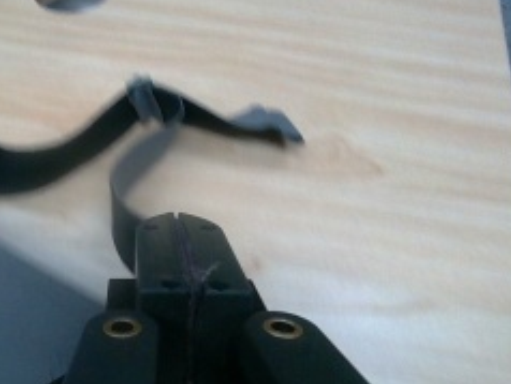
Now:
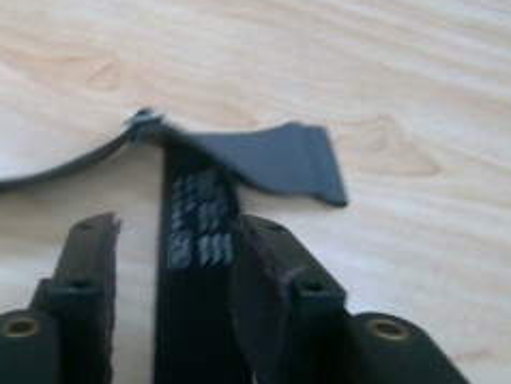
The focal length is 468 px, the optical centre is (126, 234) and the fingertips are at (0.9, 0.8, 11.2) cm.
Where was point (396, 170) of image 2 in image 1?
[347, 173]
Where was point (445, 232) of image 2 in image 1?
[391, 217]
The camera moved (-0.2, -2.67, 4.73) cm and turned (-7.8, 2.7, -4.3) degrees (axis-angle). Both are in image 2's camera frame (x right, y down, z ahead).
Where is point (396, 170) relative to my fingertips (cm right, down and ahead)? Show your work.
Same point in image 1: (347, 173)
Lens distortion: small
With the camera's turn undone = (347, 173) rotated by (7.8, -2.7, 4.3) degrees = (332, 125)
Disparity in x = 332 - 396 = -64 px
Pixels from centre = 332 - 126 = 206 px
Depth = (focal length * move right - pixels from centre * move ahead) / disparity = (468 * (-0.2) - 206 * 4.73) / (-64) = (-93.6 - 974.38) / (-64) = -1067.98 / (-64) = 16.7 cm
Right of the camera = (x - centre x) * depth / focal length = (396 - 126) * 16.7 / 468 = 9.6 cm
Down from the camera = (y - centre y) * depth / focal length = (170 - 234) * 16.7 / 468 = -2.3 cm
From the fingertips = (right, down, depth) - fingertips = (9.6, -2.3, 16.7) - (0.9, 0.8, 11.2) = (8.7, -3.1, 5.5) cm
Is that point where the fingertips would close? no
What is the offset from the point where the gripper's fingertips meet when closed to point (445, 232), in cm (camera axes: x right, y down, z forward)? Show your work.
Same point in image 1: (391, 217)
Lens distortion: small
With the camera's turn undone = (391, 217) rotated by (7.8, -2.7, 4.3) degrees = (368, 173)
Disparity in x = 368 - 445 = -77 px
Pixels from centre = 368 - 126 = 242 px
Depth = (focal length * move right - pixels from centre * move ahead) / disparity = (468 * (-0.2) - 242 * 4.73) / (-77) = (-93.6 - 1144.66) / (-77) = -1238.26 / (-77) = 16.1 cm
Right of the camera = (x - centre x) * depth / focal length = (445 - 126) * 16.1 / 468 = 11.0 cm
Down from the camera = (y - centre y) * depth / focal length = (232 - 234) * 16.1 / 468 = -0.1 cm
From the fingertips = (right, down, depth) - fingertips = (11.0, -0.1, 16.1) - (0.9, 0.8, 11.2) = (10.1, -0.9, 4.9) cm
Is that point where the fingertips would close? no
